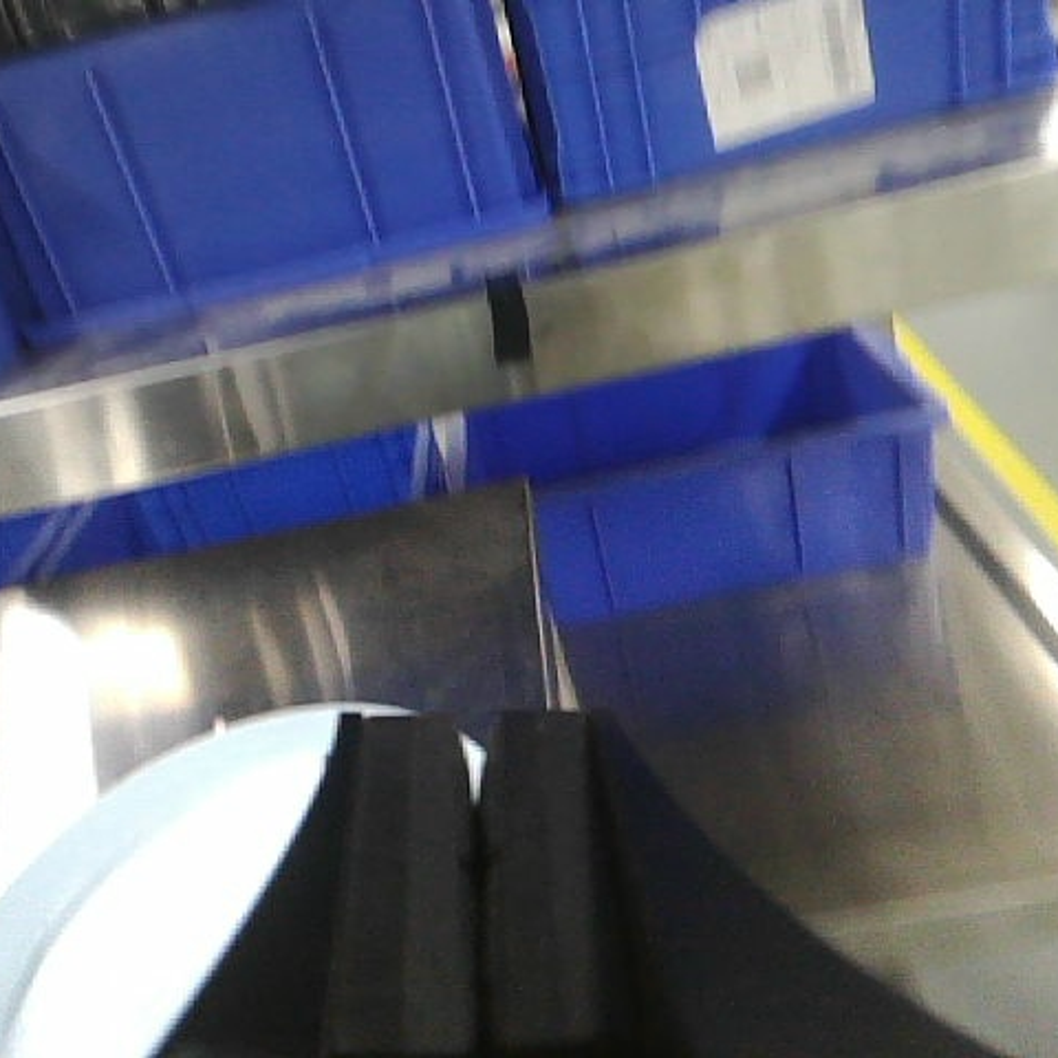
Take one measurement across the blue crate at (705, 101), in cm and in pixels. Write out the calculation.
True size: about 27.8 cm
Endpoints: (527, 101), (979, 101)
Apparent size = 979 - 527 = 452 px
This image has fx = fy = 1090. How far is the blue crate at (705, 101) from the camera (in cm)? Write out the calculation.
Depth = focal length * true size / apparent size = 1090 * 27.8 / 452 = 67.0 cm
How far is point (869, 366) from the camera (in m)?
1.16
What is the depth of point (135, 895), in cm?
37.3
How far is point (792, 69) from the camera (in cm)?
67.0
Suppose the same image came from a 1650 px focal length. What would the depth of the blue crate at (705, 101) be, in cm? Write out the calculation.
Depth = focal length * true size / apparent size = 1650 * 27.8 / 452 = 101.5 cm
